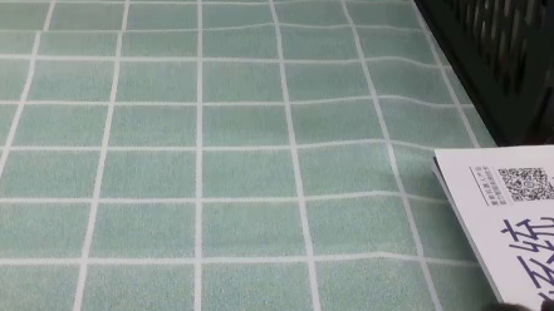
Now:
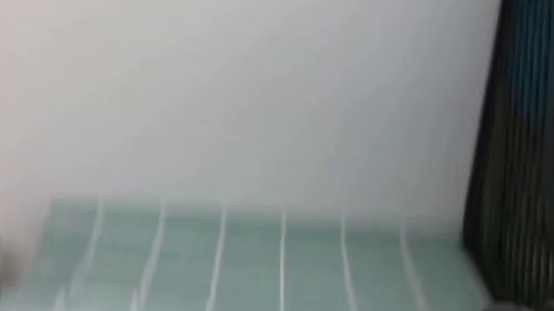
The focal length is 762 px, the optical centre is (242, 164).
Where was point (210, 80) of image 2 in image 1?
out of view
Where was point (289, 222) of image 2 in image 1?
out of view
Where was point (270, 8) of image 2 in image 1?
out of view
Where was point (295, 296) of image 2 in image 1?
[214, 23]
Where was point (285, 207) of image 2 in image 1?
out of view
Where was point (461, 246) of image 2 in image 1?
out of view
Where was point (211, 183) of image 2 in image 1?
out of view
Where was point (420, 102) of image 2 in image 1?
out of view
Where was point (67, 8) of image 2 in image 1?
out of view
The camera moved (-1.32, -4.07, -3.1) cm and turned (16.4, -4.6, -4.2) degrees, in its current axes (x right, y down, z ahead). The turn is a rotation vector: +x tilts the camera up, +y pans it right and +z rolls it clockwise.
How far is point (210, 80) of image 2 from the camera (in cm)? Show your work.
Same point in image 1: out of view, so can't triangulate
Depth ≈ 58.8 cm
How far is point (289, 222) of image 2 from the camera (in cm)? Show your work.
Same point in image 1: out of view, so can't triangulate
Depth ≈ 63.2 cm
